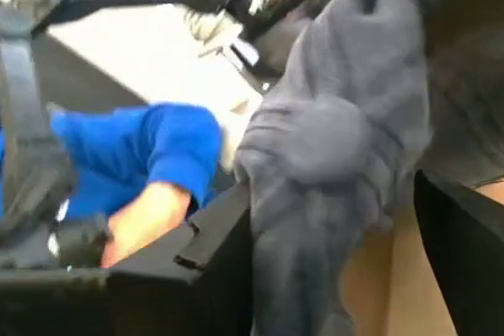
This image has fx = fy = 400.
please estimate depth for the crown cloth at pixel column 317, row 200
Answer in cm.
8.2 cm
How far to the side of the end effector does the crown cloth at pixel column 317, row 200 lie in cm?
Left 0.9 cm
